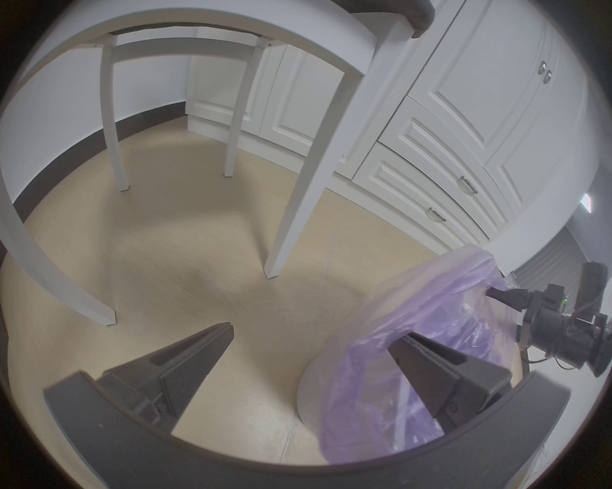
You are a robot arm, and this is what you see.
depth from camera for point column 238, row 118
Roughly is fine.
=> 14 in
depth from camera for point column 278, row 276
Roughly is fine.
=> 14 in
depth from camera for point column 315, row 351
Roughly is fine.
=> 11 in
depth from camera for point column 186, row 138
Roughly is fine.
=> 21 in
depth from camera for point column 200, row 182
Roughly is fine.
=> 17 in
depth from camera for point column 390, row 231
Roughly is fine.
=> 26 in
